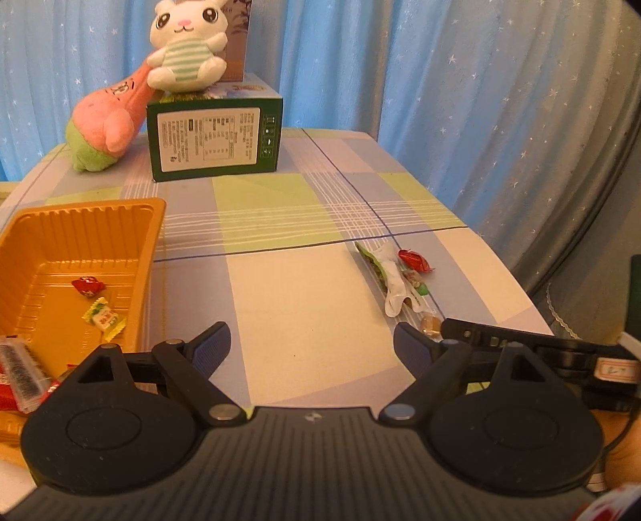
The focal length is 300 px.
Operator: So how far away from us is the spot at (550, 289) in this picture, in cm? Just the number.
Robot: 100.2
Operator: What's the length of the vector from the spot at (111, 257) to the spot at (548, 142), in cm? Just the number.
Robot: 118.9
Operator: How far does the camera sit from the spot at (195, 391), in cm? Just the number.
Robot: 6.6
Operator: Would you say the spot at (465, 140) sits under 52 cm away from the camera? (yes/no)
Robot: No.
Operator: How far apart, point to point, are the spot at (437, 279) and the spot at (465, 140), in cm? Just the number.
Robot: 63.2
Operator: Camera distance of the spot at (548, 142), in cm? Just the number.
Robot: 73.2
